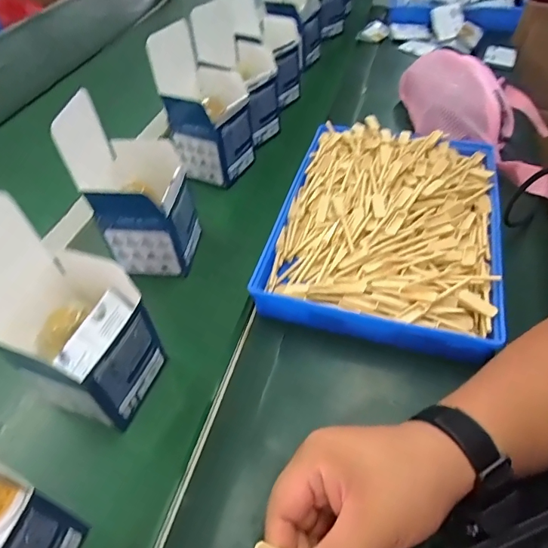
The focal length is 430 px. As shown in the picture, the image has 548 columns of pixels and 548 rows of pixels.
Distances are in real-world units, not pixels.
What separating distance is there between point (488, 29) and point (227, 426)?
91.3 centimetres

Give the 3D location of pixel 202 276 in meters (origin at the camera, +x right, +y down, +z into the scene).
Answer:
(-0.083, 0.003, 0.499)

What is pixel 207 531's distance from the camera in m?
0.327

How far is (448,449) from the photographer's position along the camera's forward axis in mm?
259

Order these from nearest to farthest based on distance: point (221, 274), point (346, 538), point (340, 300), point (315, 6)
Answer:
point (346, 538) → point (340, 300) → point (221, 274) → point (315, 6)

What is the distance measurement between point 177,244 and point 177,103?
18.6 centimetres

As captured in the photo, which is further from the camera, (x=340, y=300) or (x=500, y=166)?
(x=500, y=166)

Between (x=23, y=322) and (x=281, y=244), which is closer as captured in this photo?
(x=23, y=322)

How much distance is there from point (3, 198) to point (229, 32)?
45.8cm

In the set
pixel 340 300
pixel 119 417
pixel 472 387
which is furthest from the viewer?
pixel 340 300

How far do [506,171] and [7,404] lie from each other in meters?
0.613

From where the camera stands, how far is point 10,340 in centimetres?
33.7

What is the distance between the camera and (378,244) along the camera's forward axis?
45.4 centimetres

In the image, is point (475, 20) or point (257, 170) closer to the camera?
point (257, 170)

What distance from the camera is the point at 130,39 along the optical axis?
3.565 feet

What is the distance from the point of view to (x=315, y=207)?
503mm

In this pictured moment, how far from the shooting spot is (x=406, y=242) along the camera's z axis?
1.502ft

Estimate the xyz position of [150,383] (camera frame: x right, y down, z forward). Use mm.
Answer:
(-112, 100, 391)

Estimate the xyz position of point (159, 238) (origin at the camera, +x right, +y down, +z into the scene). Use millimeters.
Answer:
(-119, -37, 450)

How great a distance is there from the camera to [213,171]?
0.580m

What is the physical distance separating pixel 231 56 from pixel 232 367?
474mm

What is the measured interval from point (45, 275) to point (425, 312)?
13.11 inches

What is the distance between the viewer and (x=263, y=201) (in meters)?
0.657
